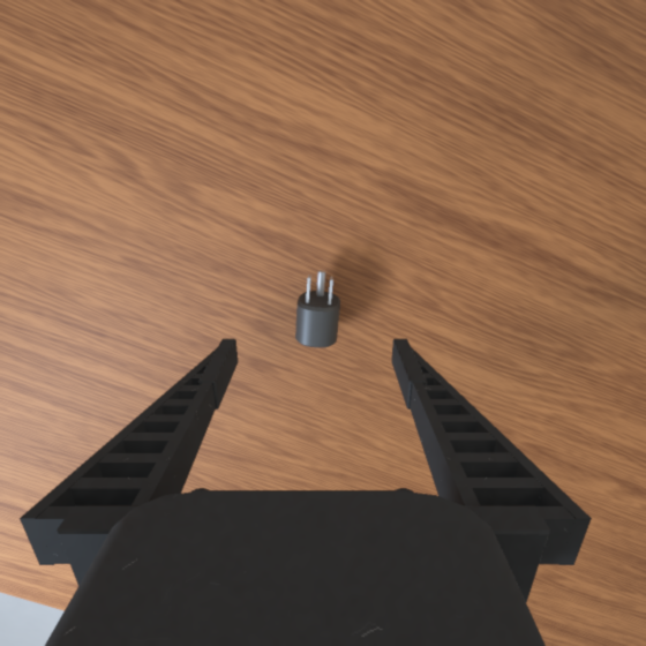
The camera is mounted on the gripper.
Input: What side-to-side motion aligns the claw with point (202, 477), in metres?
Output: left: 0.096
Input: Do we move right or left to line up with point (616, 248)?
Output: right
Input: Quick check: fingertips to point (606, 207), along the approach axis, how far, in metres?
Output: 0.081
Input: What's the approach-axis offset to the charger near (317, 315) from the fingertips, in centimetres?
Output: 6.3
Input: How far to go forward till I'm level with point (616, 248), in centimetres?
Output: 8.2
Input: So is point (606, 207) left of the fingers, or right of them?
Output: right
